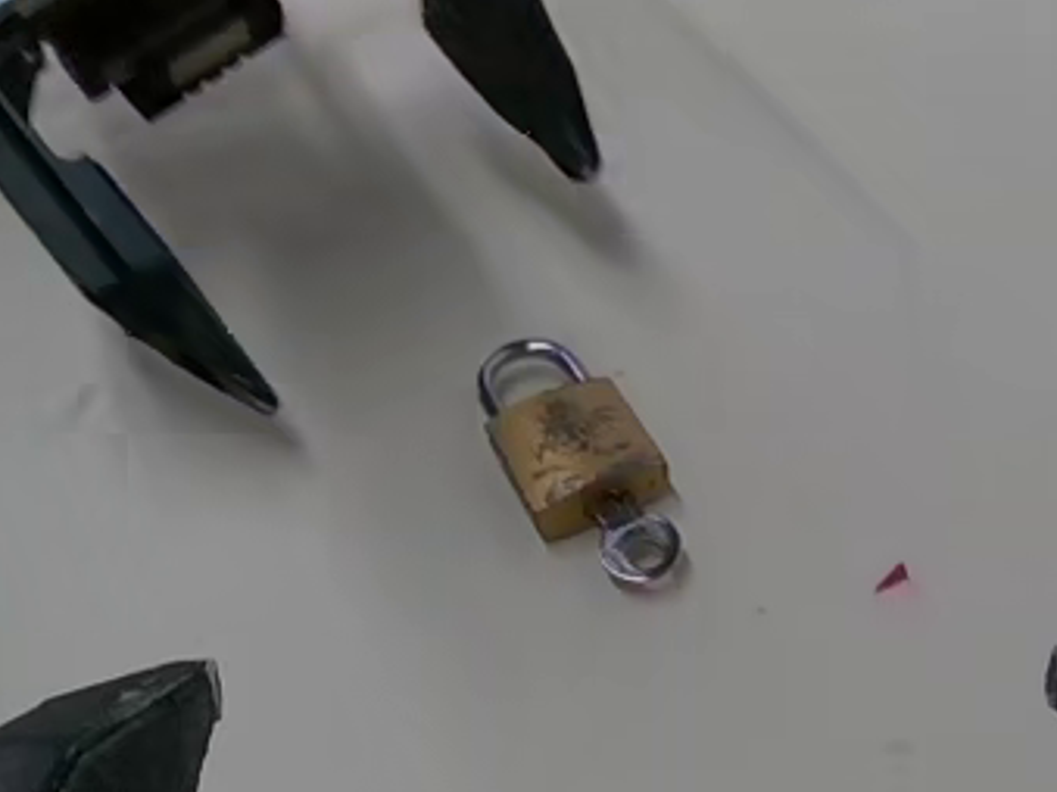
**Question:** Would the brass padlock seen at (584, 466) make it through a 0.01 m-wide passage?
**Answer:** No

